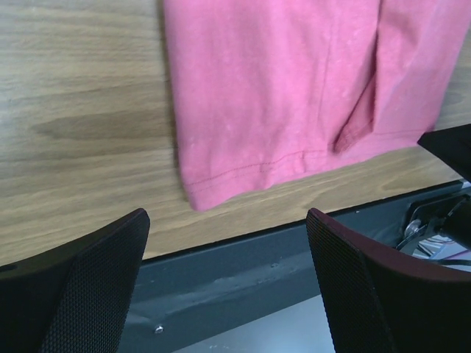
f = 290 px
(1) Must the end effector translate rightward to align with the cloth at <293, 90>? (yes/no)
Solution: Yes.
(2) Is the cloth at <293, 90> still farther away than 0.05 metres along the line the tool tip is pointing? (yes/no)
Solution: Yes.
